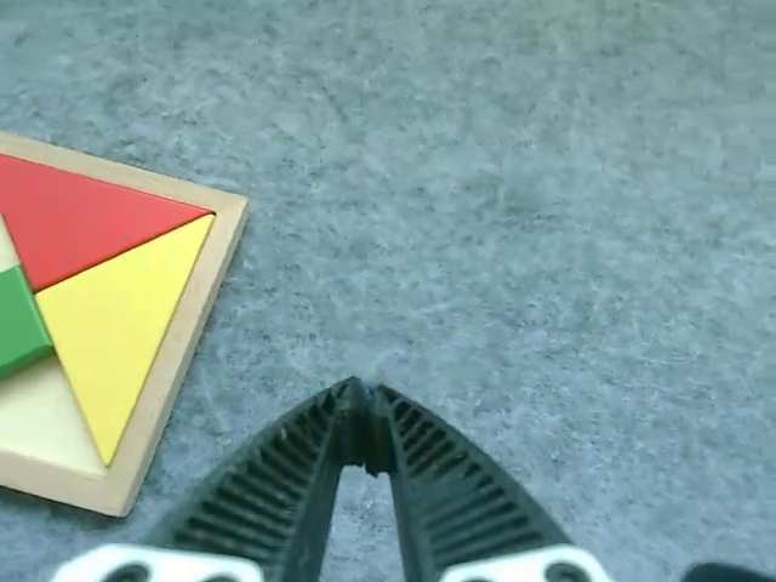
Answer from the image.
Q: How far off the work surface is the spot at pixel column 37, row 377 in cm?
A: It's 0.0 cm up.
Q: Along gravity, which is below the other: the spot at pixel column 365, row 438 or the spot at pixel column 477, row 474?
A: It's the spot at pixel column 365, row 438.
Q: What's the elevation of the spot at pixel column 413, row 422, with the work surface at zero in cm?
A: Its height is 8.8 cm.
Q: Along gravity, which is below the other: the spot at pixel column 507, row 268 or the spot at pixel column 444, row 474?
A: The spot at pixel column 507, row 268 is lower.
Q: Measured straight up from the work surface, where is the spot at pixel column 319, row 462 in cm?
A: Its height is 9.8 cm.
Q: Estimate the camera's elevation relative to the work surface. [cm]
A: It's 20.2 cm up.
